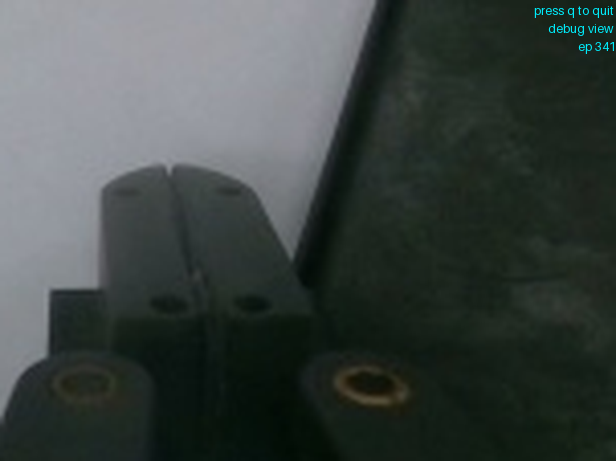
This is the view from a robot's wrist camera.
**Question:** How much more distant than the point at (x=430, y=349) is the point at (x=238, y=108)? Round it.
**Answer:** 1 inch

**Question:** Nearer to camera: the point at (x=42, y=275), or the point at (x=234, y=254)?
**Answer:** The point at (x=234, y=254)

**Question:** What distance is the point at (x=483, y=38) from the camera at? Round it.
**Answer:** 4 inches

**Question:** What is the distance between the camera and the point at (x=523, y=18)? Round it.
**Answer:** 4 inches

